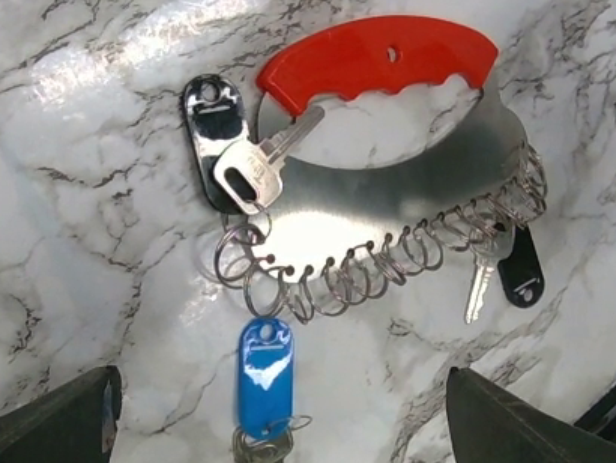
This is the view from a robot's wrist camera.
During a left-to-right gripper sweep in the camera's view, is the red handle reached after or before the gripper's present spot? after
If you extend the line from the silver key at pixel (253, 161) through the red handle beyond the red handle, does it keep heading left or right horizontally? right
